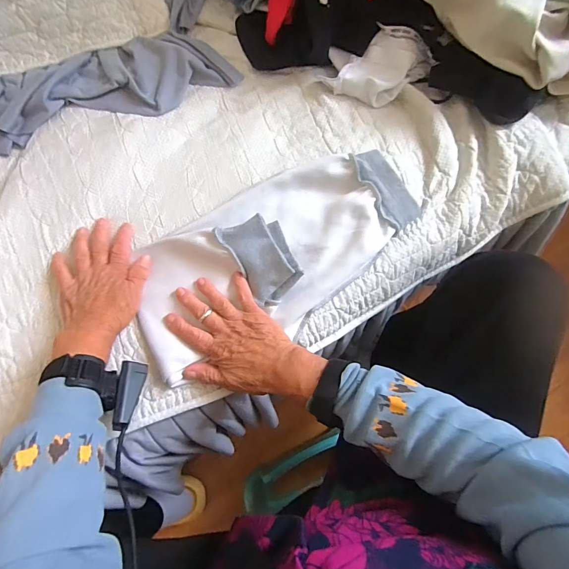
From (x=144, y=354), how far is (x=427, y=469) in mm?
335

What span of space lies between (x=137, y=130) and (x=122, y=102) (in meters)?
0.051

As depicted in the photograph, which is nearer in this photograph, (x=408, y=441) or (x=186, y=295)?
(x=408, y=441)

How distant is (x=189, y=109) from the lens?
1.751 ft

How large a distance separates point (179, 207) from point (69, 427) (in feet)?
0.996

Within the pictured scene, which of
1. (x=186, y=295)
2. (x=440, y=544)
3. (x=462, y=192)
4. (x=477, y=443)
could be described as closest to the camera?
(x=440, y=544)

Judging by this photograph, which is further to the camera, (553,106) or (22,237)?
(553,106)

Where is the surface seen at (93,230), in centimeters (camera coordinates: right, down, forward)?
(-26.2, -7.4, 48.6)

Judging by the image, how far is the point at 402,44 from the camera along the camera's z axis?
516 millimetres

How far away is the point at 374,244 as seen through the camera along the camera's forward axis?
0.451 metres

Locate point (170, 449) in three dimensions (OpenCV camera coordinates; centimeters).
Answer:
(-14.9, 21.6, 46.8)

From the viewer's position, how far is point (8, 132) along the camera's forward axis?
0.512m

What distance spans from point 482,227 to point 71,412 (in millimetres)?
547

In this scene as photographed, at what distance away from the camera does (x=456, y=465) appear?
0.286 meters

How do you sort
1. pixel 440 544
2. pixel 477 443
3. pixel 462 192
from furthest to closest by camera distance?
pixel 462 192, pixel 477 443, pixel 440 544

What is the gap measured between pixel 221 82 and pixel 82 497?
552 millimetres

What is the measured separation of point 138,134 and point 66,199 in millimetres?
136

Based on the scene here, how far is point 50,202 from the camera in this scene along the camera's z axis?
48.0 centimetres

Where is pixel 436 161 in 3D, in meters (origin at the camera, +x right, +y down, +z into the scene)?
(0.215, -0.175, 0.502)

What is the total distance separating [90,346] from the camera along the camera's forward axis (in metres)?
0.380

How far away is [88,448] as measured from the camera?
12.62 inches

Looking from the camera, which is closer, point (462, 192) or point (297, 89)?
point (462, 192)

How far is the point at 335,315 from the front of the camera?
474 mm
